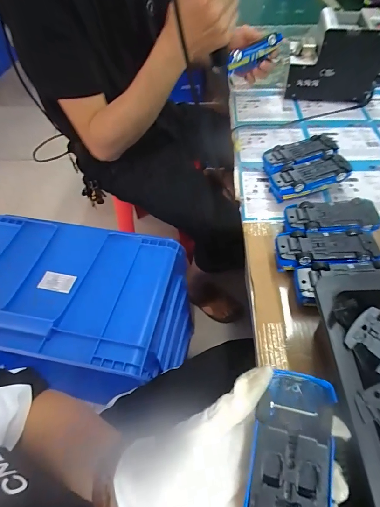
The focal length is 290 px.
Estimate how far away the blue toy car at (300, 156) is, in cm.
52.4
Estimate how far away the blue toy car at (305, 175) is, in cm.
49.0
